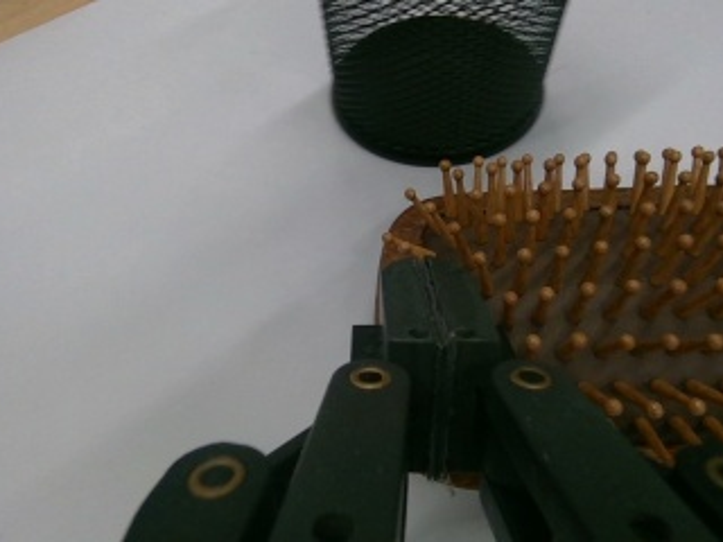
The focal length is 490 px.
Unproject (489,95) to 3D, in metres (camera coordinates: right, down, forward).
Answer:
(0.040, -0.055, 0.154)

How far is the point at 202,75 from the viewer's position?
0.214m

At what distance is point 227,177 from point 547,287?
0.406 feet

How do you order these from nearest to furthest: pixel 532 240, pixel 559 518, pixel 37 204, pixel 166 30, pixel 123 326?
pixel 559 518 < pixel 532 240 < pixel 123 326 < pixel 37 204 < pixel 166 30

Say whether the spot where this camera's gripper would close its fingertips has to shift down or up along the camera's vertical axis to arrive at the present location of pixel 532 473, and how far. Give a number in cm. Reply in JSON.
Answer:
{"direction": "down", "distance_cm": 1.7}

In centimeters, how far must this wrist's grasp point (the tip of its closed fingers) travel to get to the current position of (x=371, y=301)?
3.6

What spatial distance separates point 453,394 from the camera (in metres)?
0.075

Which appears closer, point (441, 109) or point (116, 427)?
point (116, 427)

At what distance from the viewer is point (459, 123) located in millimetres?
159

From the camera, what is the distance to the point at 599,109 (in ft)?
0.596

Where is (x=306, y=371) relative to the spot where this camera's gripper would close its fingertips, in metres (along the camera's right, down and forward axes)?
(-0.028, 0.022, 0.025)

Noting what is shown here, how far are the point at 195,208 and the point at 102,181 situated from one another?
42mm

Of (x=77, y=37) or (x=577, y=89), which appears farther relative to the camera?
(x=77, y=37)

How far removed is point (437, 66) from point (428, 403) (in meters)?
0.109

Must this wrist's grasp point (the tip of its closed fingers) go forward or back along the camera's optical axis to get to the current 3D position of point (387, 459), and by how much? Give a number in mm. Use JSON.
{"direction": "back", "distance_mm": 59}

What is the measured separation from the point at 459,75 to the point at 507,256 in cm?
6.6

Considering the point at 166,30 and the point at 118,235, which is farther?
the point at 166,30

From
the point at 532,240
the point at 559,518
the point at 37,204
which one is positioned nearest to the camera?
the point at 559,518

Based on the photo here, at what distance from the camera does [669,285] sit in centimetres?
9.7

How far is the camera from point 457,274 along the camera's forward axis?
9.6cm

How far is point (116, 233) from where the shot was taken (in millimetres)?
170

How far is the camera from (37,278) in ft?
0.532

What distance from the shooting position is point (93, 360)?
0.145 metres

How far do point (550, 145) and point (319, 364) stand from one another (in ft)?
0.371

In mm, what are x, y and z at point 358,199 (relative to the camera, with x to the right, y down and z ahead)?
(-1, -24, 168)

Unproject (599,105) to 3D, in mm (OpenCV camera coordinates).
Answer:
(91, -63, 183)
